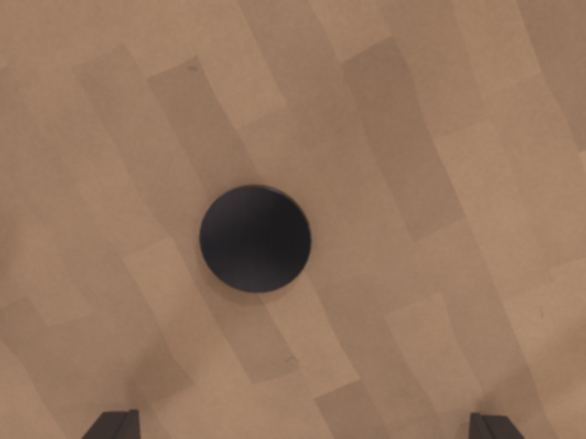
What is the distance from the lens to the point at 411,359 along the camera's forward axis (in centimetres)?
12.8

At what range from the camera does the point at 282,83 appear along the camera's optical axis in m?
0.113

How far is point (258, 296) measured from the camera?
126mm

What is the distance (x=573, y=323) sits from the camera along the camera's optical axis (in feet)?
0.406

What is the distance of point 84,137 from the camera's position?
0.387ft

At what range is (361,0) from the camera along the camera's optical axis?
10.8 centimetres

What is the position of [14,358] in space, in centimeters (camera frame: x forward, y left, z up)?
(13.3, 6.5, -3.2)

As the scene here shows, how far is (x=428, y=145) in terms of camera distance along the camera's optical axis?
115 millimetres

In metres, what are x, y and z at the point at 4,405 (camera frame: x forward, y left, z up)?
(0.137, 0.069, -0.045)

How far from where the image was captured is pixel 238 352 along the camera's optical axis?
130 millimetres
